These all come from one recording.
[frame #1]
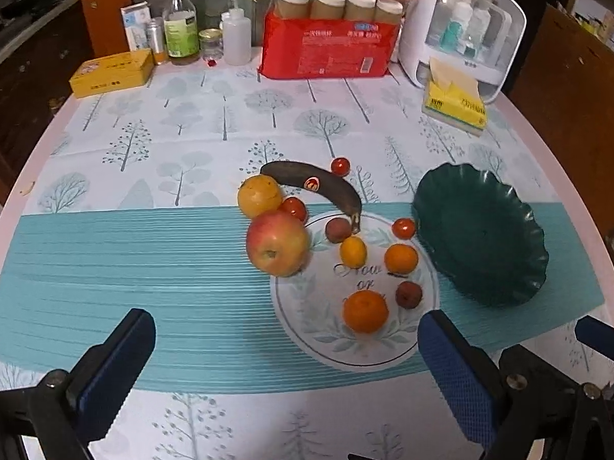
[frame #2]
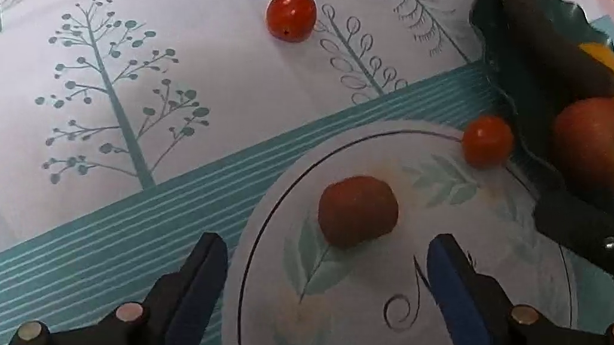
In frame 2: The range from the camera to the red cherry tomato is 7.1in.
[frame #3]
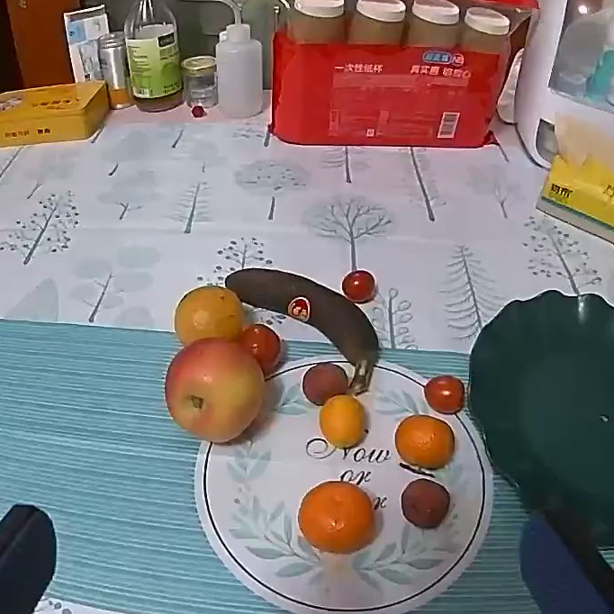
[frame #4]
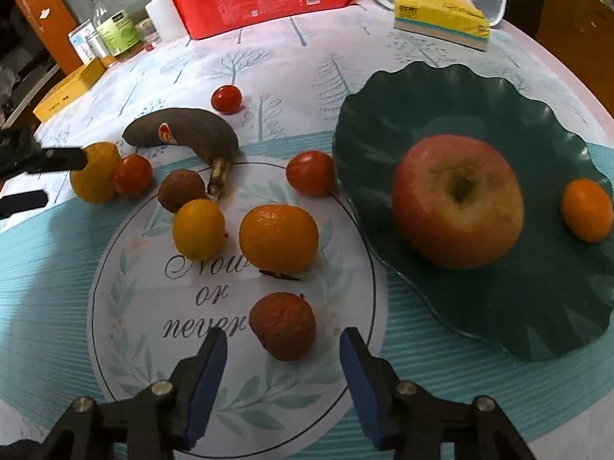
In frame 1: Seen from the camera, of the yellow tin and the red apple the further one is the yellow tin.
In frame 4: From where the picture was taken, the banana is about 7.6in away.
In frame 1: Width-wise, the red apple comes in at 2.6in.
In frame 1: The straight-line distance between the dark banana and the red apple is 4.8in.
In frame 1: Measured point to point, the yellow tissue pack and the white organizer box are 9.3in apart.
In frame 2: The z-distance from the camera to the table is 5.4in.
